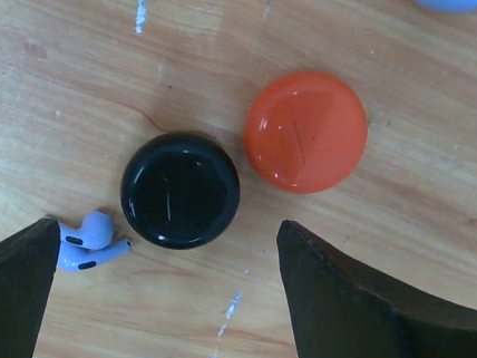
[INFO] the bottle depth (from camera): Not found.
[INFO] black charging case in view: Yes.
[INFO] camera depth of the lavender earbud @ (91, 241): 18 centimeters.
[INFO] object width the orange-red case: 5 centimeters.
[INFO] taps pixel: Not in the image.
